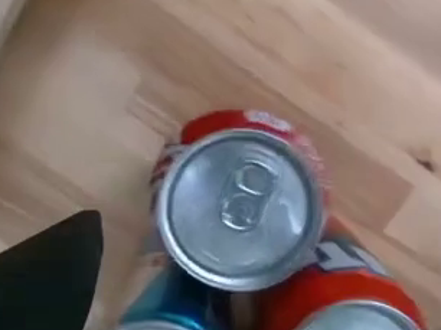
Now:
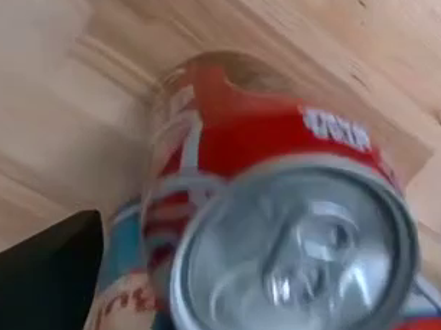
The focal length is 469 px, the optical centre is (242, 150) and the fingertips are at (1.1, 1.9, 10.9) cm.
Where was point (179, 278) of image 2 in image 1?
[165, 210]
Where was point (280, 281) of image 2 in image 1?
[228, 215]
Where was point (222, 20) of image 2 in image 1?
[232, 83]
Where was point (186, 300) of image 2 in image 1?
[170, 224]
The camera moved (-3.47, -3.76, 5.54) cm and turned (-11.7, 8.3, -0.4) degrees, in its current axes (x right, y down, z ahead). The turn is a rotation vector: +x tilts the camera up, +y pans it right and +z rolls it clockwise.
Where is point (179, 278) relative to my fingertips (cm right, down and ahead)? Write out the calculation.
Match in image 1: (165, 210)
Lens distortion: small
With the camera's turn undone = (165, 210) rotated by (11.7, -8.3, 0.4) degrees = (93, 113)
Parallax in y = 113 − 278 = -165 px
Pixels from centre = 113 − 150 = -37 px
Depth = (focal length × move down − pixels from centre × move ahead) / parallax = (469 × (-3.76) − (-37) × 5.54) / (-165) = (-1763.44 − (-204.98)) / (-165) = -1558.46 / (-165) = 9.4 cm
Right of the camera = (x − centre x) × depth / focal length = (179 − 242) × 9.4 / 469 = -1.3 cm
Down from the camera = (y − centre y) × depth / focal length = (278 − 150) × 9.4 / 469 = 2.6 cm
Offset = (right, down, depth) − fingertips = (-1.3, 2.6, 9.4) − (1.1, 1.9, 10.9) = (-2.4, 0.7, -1.5) cm
Is that point where the fingertips would close? maybe
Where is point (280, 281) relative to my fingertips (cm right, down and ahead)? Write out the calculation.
Match in image 1: (228, 215)
Lens distortion: small
With the camera's turn undone = (228, 215) rotated by (11.7, -8.3, 0.4) degrees = (159, 119)
Parallax in y = 119 − 281 = -162 px
Pixels from centre = 119 − 150 = -31 px
Depth = (focal length × move down − pixels from centre × move ahead) / parallax = (469 × (-3.76) − (-31) × 5.54) / (-162) = (-1763.44 − (-171.74)) / (-162) = -1591.7 / (-162) = 9.8 cm
Right of the camera = (x − centre x) × depth / focal length = (280 − 242) × 9.8 / 469 = 0.8 cm
Down from the camera = (y − centre y) × depth / focal length = (281 − 150) × 9.8 / 469 = 2.7 cm
Offset = (right, down, depth) − fingertips = (0.8, 2.7, 9.8) − (1.1, 1.9, 10.9) = (-0.3, 0.8, -1.1) cm
Is that point where the fingertips would close? yes
